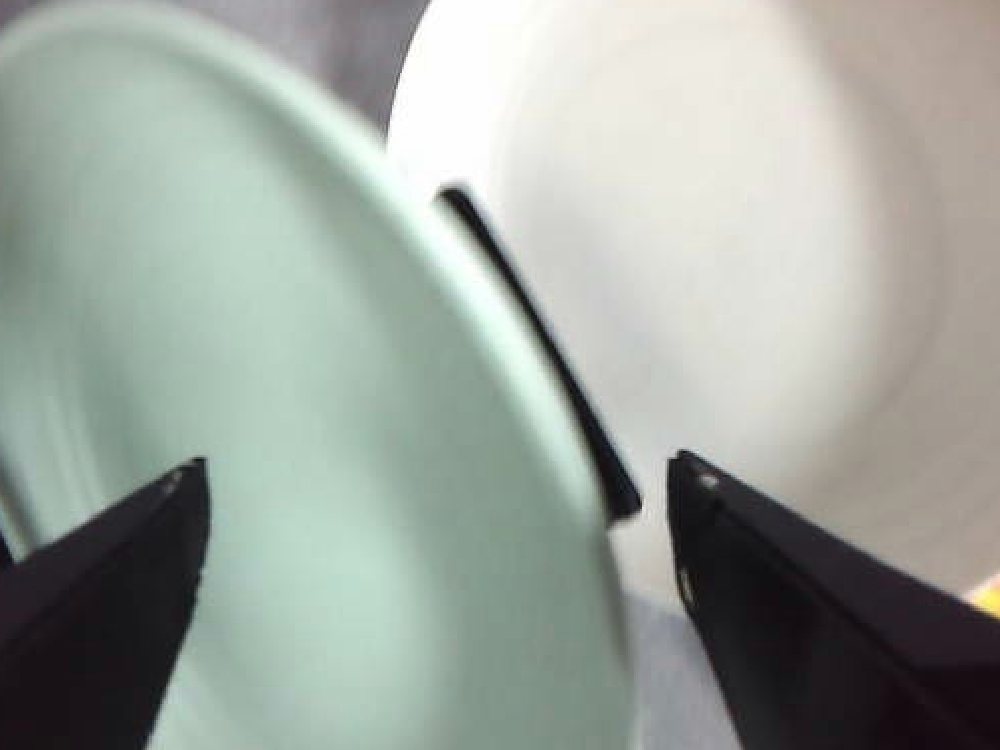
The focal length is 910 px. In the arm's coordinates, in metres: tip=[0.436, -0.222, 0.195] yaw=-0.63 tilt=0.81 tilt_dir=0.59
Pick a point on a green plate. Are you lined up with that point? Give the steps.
Green plate: pixel (285, 482)
Spot straight below the gripper: (333, 572)
Error right in the image ~ -0.011 m
Error up in the image ~ 0.018 m
Image right, in the arm's axes = (cos(yaw), sin(yaw)) = (cos(-0.63), sin(-0.63)) = (0.808, -0.589)
Image up, in the arm's axes = (-sin(yaw), cos(yaw)) = (0.589, 0.808)
Move = error right * image right + error up * image up = -0.011 * (0.808, -0.589) + 0.018 * (0.589, 0.808) = (0.002, 0.021) m
Goal = tip + move = (0.436, -0.222) + (0.002, 0.021) = (0.438, -0.201) m
Distance to move = sqrt(0.002**2 + 0.021**2) = 0.021 m
Lined up (within 0.02 m)? 0.021 >= 0.02, so no
